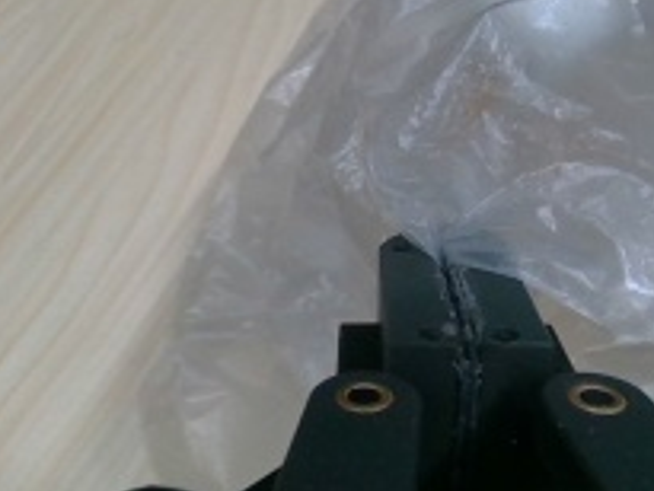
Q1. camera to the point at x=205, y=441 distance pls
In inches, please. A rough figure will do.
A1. Looks like 11in.

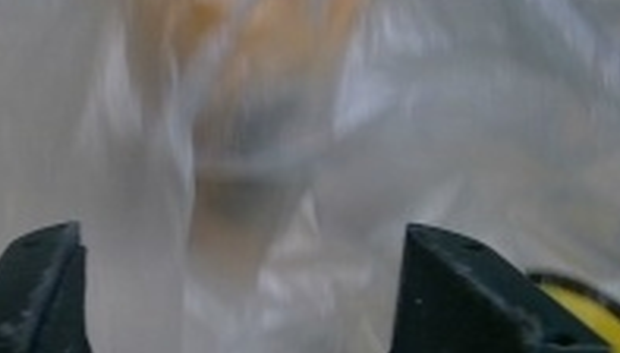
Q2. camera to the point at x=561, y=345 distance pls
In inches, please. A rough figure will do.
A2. Looks like 3in.

